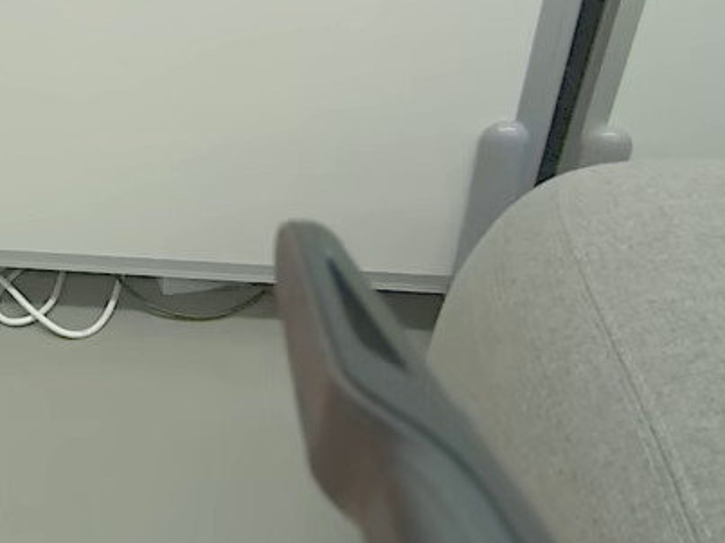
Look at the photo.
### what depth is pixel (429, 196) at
0.811 m

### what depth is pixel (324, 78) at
0.731 m

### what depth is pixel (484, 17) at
0.718 m

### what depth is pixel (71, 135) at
0.731 m

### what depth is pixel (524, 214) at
0.510 m

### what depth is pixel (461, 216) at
0.826 m

